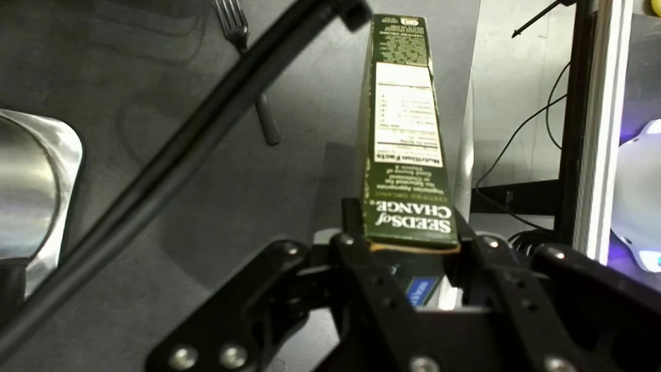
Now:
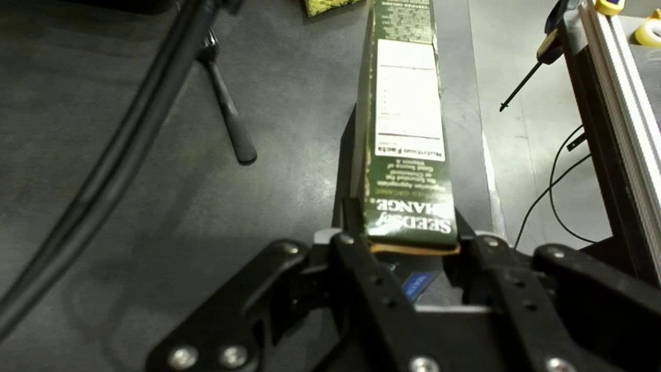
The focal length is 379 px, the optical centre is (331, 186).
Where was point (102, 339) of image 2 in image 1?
[183, 267]
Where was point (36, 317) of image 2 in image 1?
[138, 251]
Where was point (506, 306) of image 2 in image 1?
on the gripper
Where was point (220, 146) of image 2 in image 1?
[254, 128]
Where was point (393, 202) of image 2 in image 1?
moved
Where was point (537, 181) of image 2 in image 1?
[542, 86]
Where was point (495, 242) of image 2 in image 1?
on the gripper
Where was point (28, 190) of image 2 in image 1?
[113, 159]
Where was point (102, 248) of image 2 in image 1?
[174, 207]
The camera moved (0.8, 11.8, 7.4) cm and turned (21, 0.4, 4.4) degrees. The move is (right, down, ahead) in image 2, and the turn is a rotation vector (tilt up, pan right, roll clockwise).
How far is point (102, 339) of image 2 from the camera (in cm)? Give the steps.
Same point in image 1: (183, 267)
Lens distortion: small
With the camera's turn undone = (183, 267) rotated by (-21, -0.4, -4.4) degrees = (168, 448)
Parallax in y = 448 - 339 = 109 px
Pixels from centre = 448 - 186 = 262 px
Depth = (focal length × move down - pixels from centre × move ahead) / parallax = (379 × 11.8 - 262 × 7.4) / 109 = (4472.2 - 1938.8) / 109 = 2533.4 / 109 = 23.2 cm
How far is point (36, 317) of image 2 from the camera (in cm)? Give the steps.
Same point in image 1: (138, 251)
Lens distortion: small
With the camera's turn undone = (138, 251) rotated by (-21, -0.4, -4.4) degrees = (117, 430)
Parallax in y = 430 - 317 = 113 px
Pixels from centre = 430 - 186 = 244 px
Depth = (focal length × move down - pixels from centre × move ahead) / parallax = (379 × 11.8 - 244 × 7.4) / 113 = (4472.2 - 1805.6) / 113 = 2666.6 / 113 = 23.6 cm
